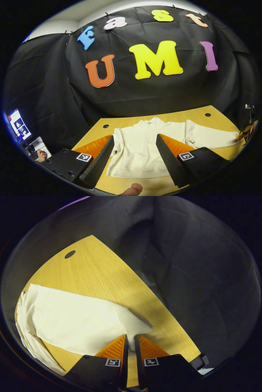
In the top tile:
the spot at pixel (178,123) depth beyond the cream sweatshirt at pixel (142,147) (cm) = 11.3
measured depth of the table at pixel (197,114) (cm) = 50.7
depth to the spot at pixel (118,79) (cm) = 67.2
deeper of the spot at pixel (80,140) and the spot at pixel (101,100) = spot at pixel (101,100)
